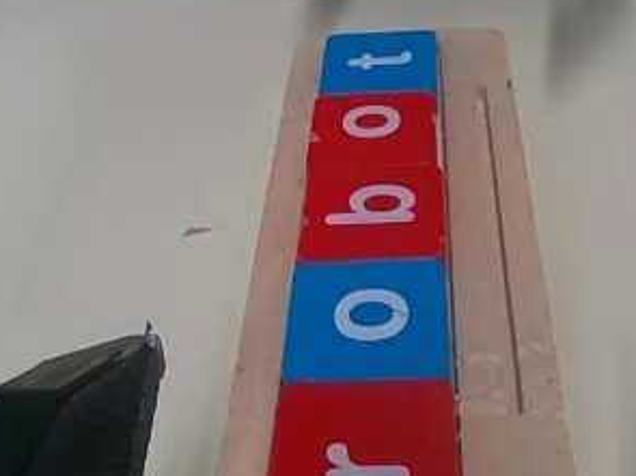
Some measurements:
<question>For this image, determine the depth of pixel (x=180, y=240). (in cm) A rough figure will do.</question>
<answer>approx. 19cm</answer>
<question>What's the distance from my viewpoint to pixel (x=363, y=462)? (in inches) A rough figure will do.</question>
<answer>approx. 5in</answer>
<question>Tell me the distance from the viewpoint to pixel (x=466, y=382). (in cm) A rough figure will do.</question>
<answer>approx. 14cm</answer>
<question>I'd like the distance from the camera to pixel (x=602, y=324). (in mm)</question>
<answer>approx. 159mm</answer>
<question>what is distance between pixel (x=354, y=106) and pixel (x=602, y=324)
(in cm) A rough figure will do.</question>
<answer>approx. 8cm</answer>
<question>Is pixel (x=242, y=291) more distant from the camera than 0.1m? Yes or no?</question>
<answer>yes</answer>
